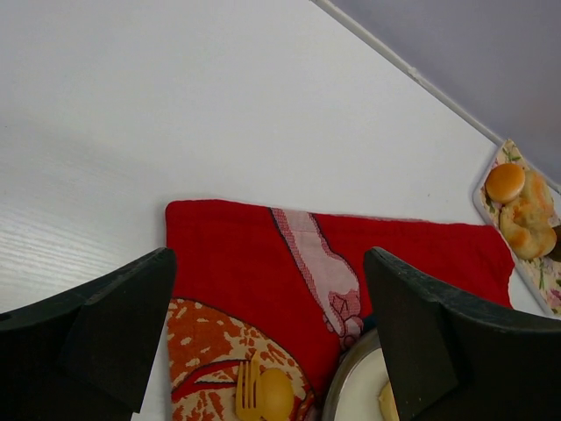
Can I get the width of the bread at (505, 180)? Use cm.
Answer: Just about 7 centimeters.
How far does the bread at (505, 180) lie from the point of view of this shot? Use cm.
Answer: Close to 58 centimeters.
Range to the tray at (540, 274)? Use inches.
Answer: Its depth is about 25 inches.
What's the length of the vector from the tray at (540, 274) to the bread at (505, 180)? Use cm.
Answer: 21 centimeters or so.
